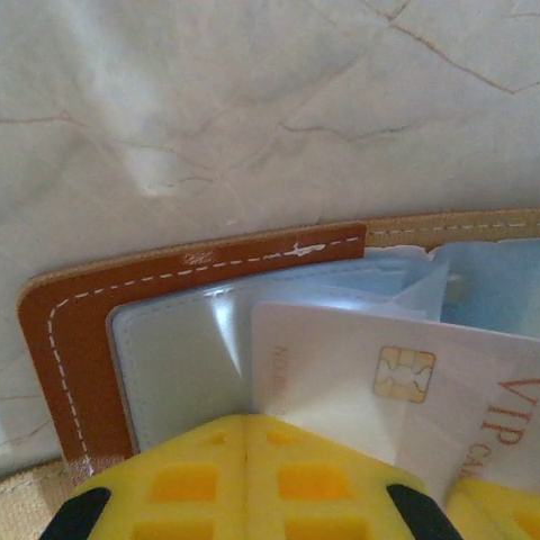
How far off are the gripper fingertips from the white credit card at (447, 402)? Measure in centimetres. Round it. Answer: It measures 4 cm.
